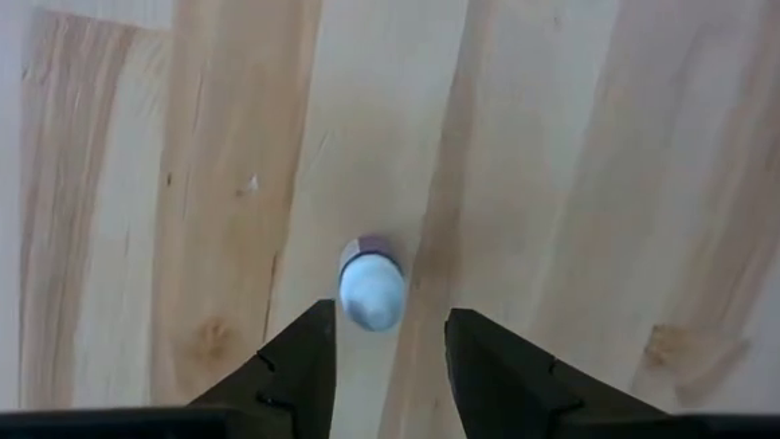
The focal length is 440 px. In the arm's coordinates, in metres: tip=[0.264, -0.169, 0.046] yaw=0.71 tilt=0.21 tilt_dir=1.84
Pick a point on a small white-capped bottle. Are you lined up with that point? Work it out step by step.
Small white-capped bottle: at (369, 285)
Where the gripper would land: (391, 310)
Error right in the image ~ -0.006 m
Error up in the image ~ 0.007 m
Image right, in the arm's axes = (cos(yaw), sin(yaw)) = (cos(0.71), sin(0.71)) = (0.758, 0.652)
Image up, in the arm's axes = (-sin(yaw), cos(yaw)) = (-0.652, 0.758)
Move = error right * image right + error up * image up = -0.006 * (0.758, 0.652) + 0.007 * (-0.652, 0.758) = (-0.009, 0.001) m
Target = tip + move = (0.264, -0.169) + (-0.009, 0.001) = (0.255, -0.168) m
Distance to move = sqrt((-0.009)**2 + 0.001**2) = 0.009 m
Lined up (within 0.02 m)? 0.009 < 0.02, so yes
